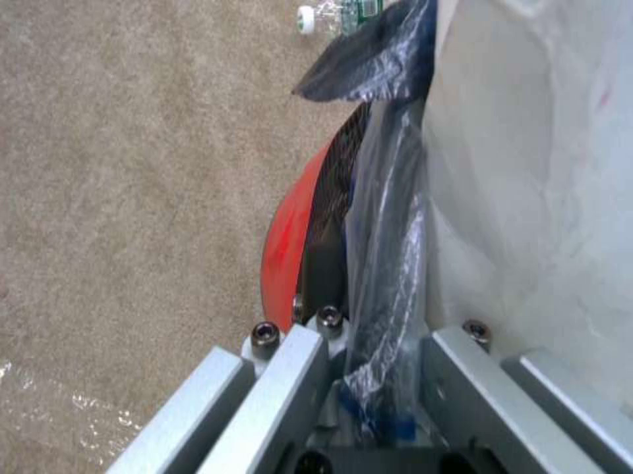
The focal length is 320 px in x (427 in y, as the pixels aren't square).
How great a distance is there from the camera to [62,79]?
43.1 cm

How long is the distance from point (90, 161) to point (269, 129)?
0.240 metres

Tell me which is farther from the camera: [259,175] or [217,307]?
[259,175]

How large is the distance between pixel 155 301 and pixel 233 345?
100mm

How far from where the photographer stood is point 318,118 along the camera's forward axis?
0.543 metres

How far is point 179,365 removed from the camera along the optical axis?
0.371m

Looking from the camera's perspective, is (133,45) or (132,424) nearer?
(132,424)

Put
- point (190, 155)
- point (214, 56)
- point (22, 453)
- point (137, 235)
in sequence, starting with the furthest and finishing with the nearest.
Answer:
point (214, 56) > point (190, 155) > point (137, 235) > point (22, 453)

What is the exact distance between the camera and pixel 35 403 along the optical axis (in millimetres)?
325

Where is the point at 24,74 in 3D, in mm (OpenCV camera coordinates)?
(-378, -157, 421)

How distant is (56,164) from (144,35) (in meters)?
0.194

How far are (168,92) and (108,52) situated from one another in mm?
92

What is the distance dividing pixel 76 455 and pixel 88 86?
0.345 metres

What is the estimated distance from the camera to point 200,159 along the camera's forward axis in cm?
45.3

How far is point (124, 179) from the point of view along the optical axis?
0.414 m

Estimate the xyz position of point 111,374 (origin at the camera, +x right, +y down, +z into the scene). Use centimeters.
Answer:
(-22.1, 11.4, 35.0)

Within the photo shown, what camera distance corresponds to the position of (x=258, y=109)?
50.6 centimetres

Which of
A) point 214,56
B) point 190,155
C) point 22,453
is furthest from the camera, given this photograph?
point 214,56

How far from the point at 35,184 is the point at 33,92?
103 mm

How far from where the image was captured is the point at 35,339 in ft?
1.114

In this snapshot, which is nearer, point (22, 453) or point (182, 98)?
point (22, 453)

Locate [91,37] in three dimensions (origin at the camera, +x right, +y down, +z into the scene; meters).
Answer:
(-0.320, -0.214, 0.462)

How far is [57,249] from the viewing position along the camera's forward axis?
0.370 meters
